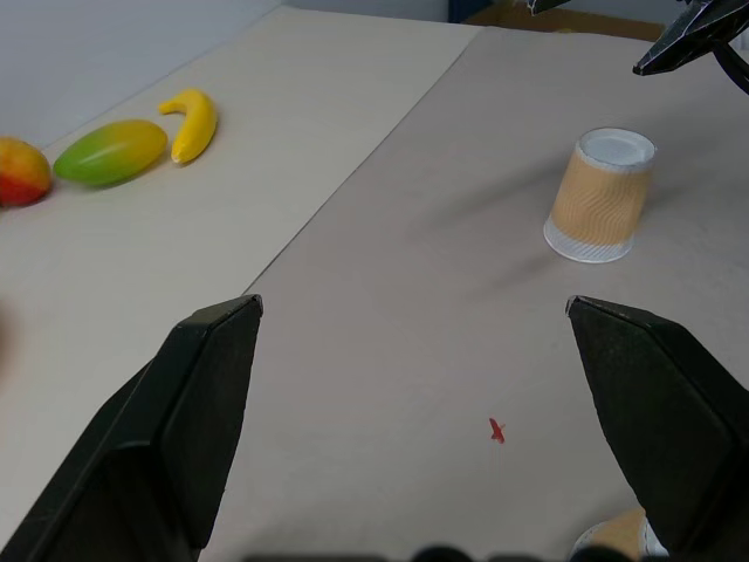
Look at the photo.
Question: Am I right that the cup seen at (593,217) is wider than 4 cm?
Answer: yes

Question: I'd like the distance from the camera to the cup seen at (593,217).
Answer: I'd say 33.3 cm.

